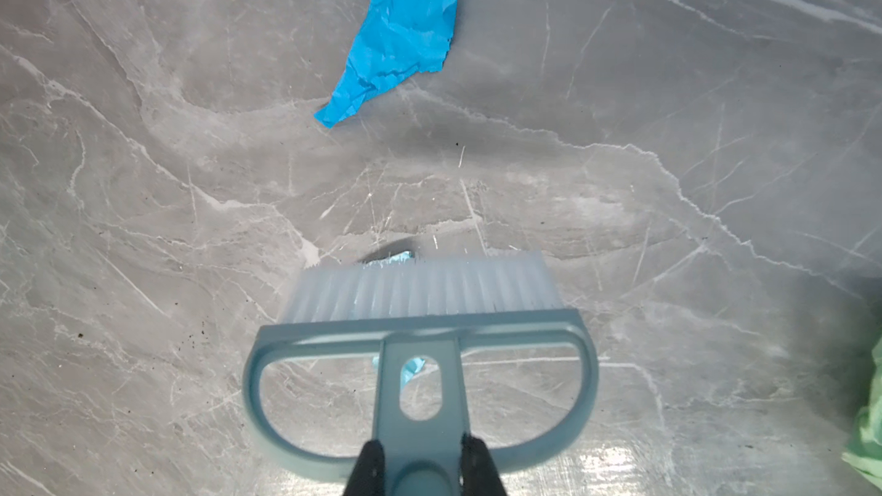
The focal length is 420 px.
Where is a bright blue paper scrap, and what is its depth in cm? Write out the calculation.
Position in the image: (406, 31)
Endpoints: (355, 36), (433, 72)
Size in pixels = √((433 − 355)² + (72 − 36)²) = 86 px
Actual size ≈ 4.7 cm
Distance from the camera = focal length × actual size ÷ size in pixels = 420 × 4.7 ÷ 86 = 23.0 cm
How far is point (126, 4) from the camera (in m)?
0.273
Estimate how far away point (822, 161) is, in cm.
20.2
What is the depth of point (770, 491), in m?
0.207
